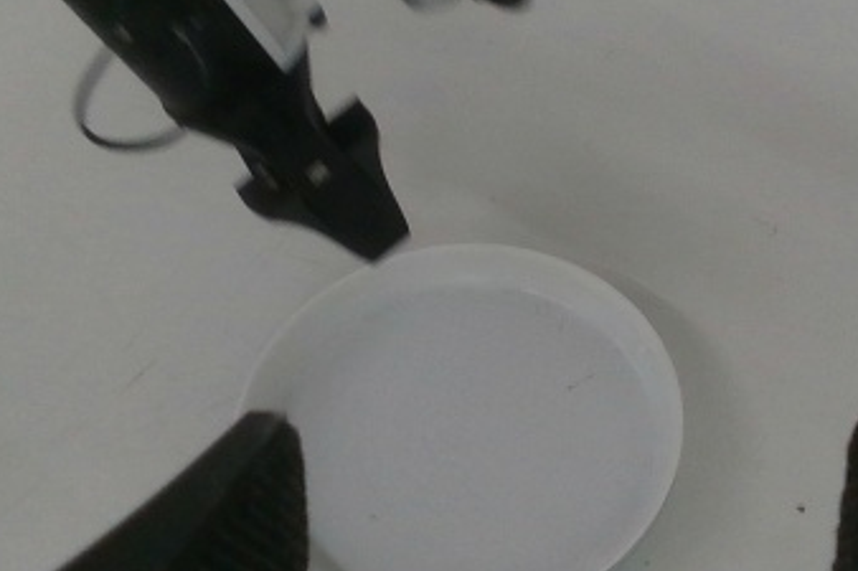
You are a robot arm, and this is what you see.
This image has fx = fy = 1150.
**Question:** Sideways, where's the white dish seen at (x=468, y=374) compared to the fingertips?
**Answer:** It comes to 0.030 m to the left.

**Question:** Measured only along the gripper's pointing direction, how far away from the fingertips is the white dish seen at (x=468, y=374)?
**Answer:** 0.355 m along the approach axis.

